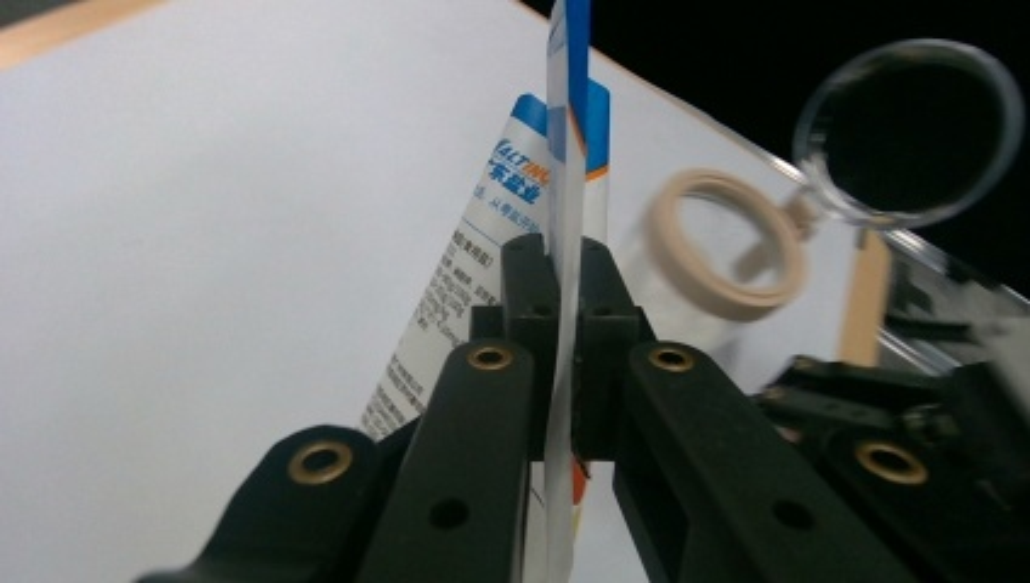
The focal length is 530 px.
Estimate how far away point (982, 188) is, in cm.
21.1
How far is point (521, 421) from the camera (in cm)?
6.6
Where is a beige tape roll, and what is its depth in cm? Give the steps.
Location: (739, 302)
Endpoints: (664, 193), (787, 300)
Apparent size = √((787 − 664)² + (300 − 193)²) = 163 px
True size ≈ 7.4 cm
Depth = focal length × true size / apparent size = 530 × 7.4 / 163 = 24.1 cm
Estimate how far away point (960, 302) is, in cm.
147.3
